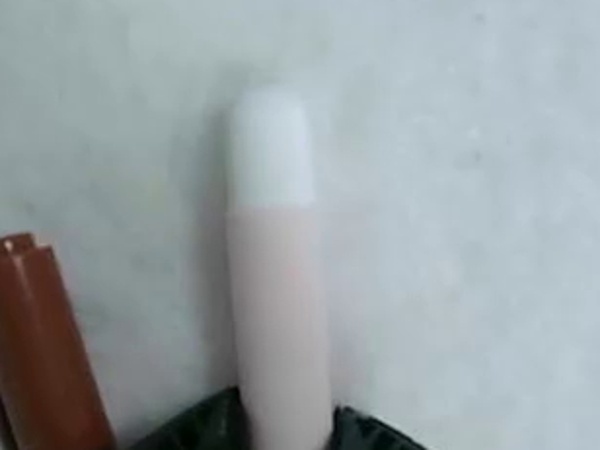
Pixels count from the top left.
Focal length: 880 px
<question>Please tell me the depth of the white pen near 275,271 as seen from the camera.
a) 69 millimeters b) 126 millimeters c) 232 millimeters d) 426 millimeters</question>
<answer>b</answer>
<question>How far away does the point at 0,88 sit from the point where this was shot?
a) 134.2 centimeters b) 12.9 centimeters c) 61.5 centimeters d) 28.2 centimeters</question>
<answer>b</answer>
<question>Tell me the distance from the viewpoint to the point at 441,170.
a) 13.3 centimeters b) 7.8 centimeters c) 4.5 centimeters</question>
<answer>a</answer>
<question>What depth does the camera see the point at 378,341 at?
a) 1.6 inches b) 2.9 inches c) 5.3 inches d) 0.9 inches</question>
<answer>c</answer>
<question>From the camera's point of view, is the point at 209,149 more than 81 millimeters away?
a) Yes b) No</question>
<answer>a</answer>
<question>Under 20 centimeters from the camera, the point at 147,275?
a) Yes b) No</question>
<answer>a</answer>
